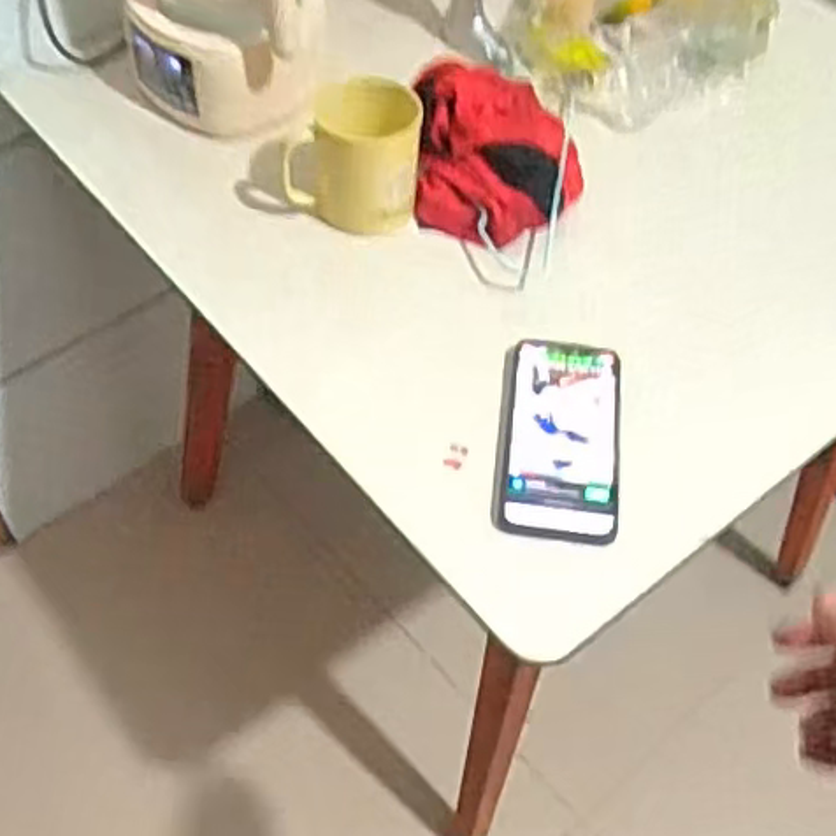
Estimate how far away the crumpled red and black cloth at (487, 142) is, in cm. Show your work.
Edge pixels: (495, 70), (495, 247)
Physical size across the line of sight: about 15.5 cm
Size in pixels = 247 - 70 = 177 px
Focal length: about 1030 px
Distance from the camera = focal length * physical size / size in pixels = 1030 * 15.5 / 177 = 90.2 cm
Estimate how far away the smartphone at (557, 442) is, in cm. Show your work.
Edge pixels: (567, 343), (553, 540)
Physical size across the line of sight: about 14.5 cm
Size in pixels = sqrt((567 - 553)^2 + (540 - 343)^2) = 197 px
Distance from the camera = focal length * physical size / size in pixels = 1030 * 14.5 / 197 = 75.8 cm
